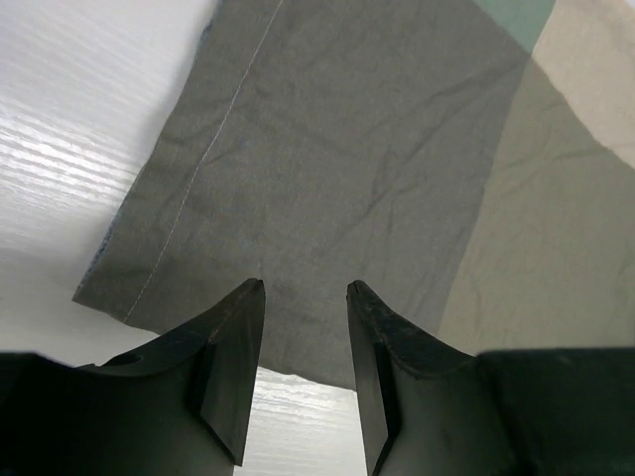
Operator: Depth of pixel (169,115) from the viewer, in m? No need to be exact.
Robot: 0.18 m
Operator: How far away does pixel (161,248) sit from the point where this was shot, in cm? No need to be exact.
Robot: 18 cm
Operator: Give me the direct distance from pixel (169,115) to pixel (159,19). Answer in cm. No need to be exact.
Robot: 4 cm
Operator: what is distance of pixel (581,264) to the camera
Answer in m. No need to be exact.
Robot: 0.37 m
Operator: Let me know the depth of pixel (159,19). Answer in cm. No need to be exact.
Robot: 17 cm
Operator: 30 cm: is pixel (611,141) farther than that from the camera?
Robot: Yes
